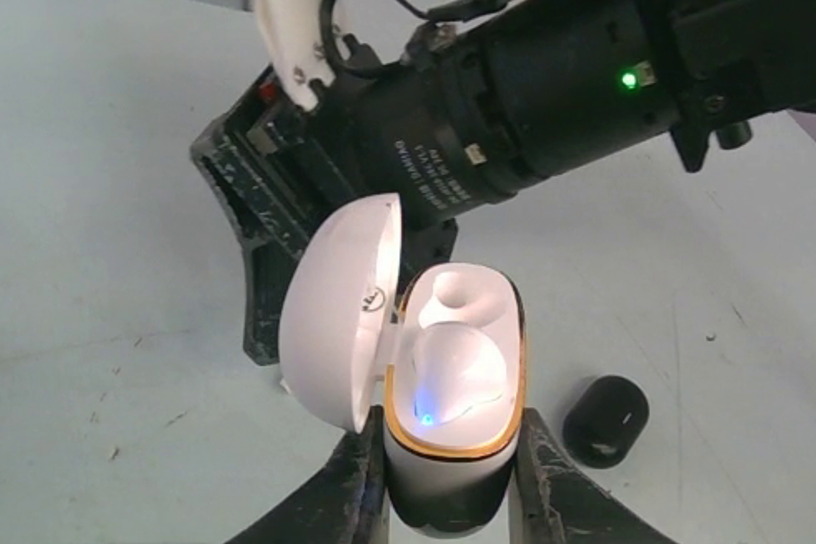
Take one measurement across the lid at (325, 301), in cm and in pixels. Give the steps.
Actual size ~ 1.6 cm
Edge pixels: (287, 293), (388, 315)
Size in pixels = sqrt((388 - 287)**2 + (315 - 293)**2) = 103 px
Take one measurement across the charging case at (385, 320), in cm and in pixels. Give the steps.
Actual size ~ 4.7 cm
Edge pixels: (313, 240), (509, 458)
Size in pixels = sqrt((509 - 313)**2 + (458 - 240)**2) = 293 px
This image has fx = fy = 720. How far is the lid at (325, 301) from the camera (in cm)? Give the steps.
Distance from the camera = focal length * actual size / size in pixels = 720 * 1.6 / 103 = 11.2 cm
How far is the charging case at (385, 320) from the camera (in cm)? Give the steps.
Distance from the camera = focal length * actual size / size in pixels = 720 * 4.7 / 293 = 11.5 cm
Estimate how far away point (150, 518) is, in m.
0.302
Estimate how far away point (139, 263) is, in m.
0.380
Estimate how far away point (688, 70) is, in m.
0.197
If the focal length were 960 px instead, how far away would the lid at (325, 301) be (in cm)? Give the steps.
Distance from the camera = focal length * actual size / size in pixels = 960 * 1.6 / 103 = 14.9 cm
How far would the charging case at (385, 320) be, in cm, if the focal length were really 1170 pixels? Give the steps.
Distance from the camera = focal length * actual size / size in pixels = 1170 * 4.7 / 293 = 18.8 cm
